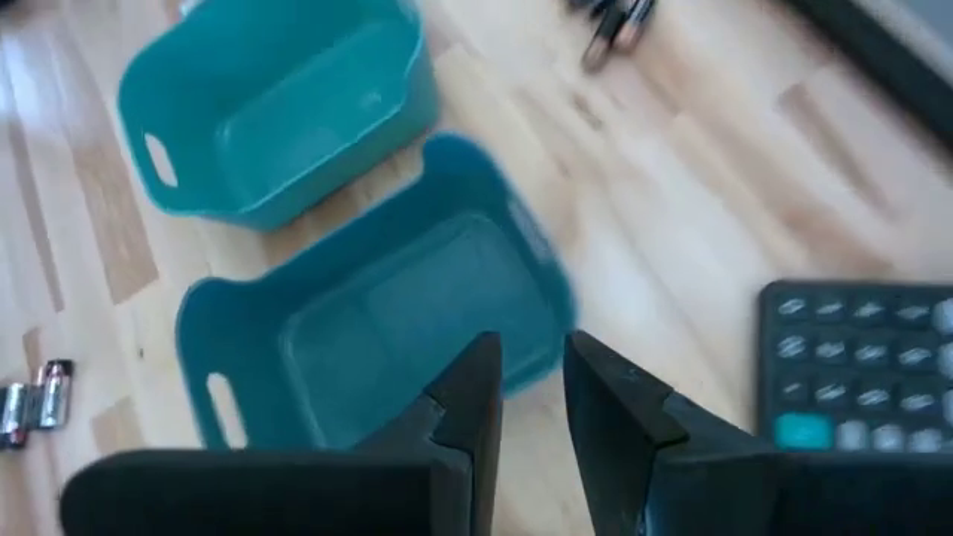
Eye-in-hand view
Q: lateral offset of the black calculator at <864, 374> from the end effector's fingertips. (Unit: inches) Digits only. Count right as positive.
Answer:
7.1
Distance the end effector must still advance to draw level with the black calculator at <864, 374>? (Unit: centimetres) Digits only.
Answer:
11.1
